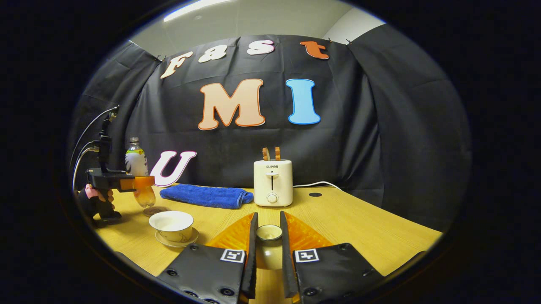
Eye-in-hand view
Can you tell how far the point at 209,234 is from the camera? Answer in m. 0.240 m
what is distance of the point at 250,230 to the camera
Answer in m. 0.102 m
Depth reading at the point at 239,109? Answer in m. 0.715 m
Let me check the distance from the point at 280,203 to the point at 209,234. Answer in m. 0.259 m
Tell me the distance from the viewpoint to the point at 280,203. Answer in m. 0.429 m
